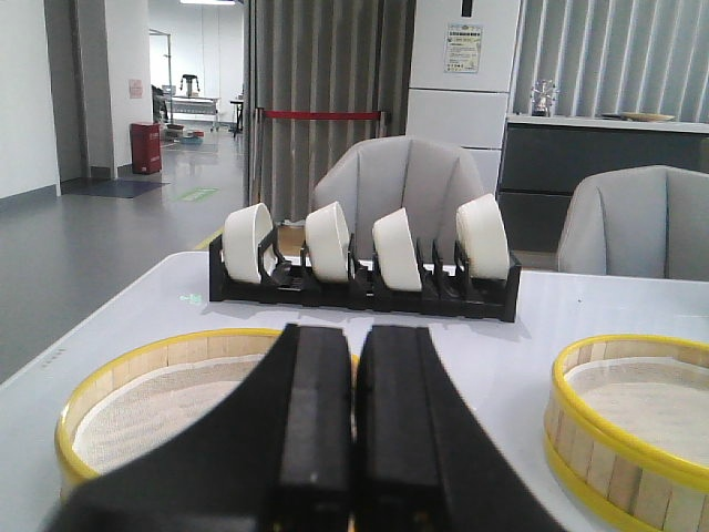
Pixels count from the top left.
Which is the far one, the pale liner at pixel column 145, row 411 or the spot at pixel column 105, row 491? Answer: The pale liner at pixel column 145, row 411
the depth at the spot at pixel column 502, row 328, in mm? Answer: 686 mm
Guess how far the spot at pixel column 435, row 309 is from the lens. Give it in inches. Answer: 27.9 in
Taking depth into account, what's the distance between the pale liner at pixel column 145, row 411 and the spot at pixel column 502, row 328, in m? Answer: 0.435 m
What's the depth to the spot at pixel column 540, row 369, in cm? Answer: 58.8 cm
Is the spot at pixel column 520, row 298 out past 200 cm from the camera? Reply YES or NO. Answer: NO
